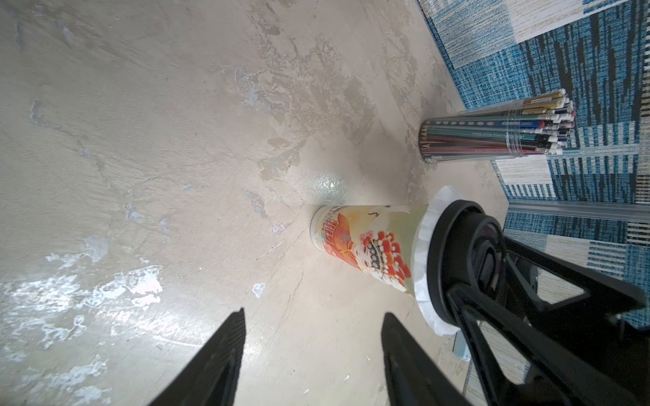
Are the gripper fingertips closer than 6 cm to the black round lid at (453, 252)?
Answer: no
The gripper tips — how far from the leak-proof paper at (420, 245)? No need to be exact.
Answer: ~11 cm
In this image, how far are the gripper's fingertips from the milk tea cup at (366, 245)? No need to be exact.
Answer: ~13 cm
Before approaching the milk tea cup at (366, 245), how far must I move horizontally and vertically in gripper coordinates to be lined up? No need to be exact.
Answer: right: 5 cm, down: 5 cm
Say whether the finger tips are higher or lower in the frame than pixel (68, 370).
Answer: higher
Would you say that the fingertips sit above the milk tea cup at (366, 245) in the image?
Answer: no
